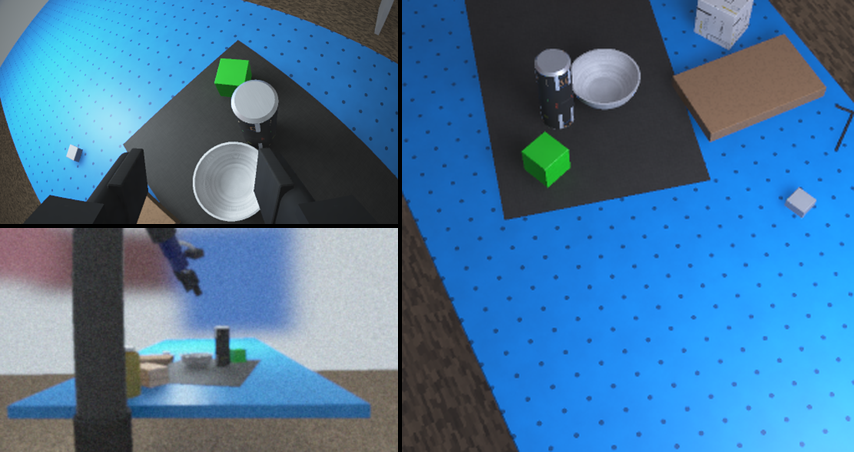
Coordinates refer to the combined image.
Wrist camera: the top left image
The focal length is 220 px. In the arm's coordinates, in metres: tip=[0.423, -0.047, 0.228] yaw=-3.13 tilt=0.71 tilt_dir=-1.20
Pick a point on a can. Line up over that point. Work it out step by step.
Can: at (256, 112)
Spot straight below the gripper: (245, 189)
Offset right in the picture ≈ 0.027 m
Offset up in the picture ≈ 0.074 m
Picture right, in the arm's axes = (cos(yaw), sin(yaw)) = (cos(-3.13), sin(-3.13)) = (-1.000, -0.012)
Picture up, in the arm's axes = (-sin(yaw), cos(yaw)) = (0.012, -1.000)
Move = offset right × picture right + offset up × picture up = 0.027 × (-1.000, -0.012) + 0.074 × (0.012, -1.000) = (-0.026, -0.074) m
Target = tip + move = (0.423, -0.047) + (-0.026, -0.074) = (0.397, -0.121) m
Distance to move = √((-0.026)² + (-0.074)²) = 0.078 m
Lined up to begin with (within 0.02 m)? 0.078 ≥ 0.02, so no
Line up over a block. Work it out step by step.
Block: at (232, 75)
Spot straight below the gripper: (245, 189)
Offset right in the picture ≈ -0.006 m
Offset up in the picture ≈ 0.175 m
Picture right, in the arm's axes = (cos(yaw), sin(yaw)) = (cos(-3.13), sin(-3.13)) = (-1.000, -0.012)
Picture up, in the arm's axes = (-sin(yaw), cos(yaw)) = (0.012, -1.000)
Move = offset right × picture right + offset up × picture up = -0.006 × (-1.000, -0.012) + 0.175 × (0.012, -1.000) = (0.008, -0.175) m
Target = tip + move = (0.423, -0.047) + (0.008, -0.175) = (0.431, -0.222) m
Distance to move = √(0.008² + (-0.175)²) = 0.175 m
Lined up to begin with (within 0.02 m)? 0.175 ≥ 0.02, so no
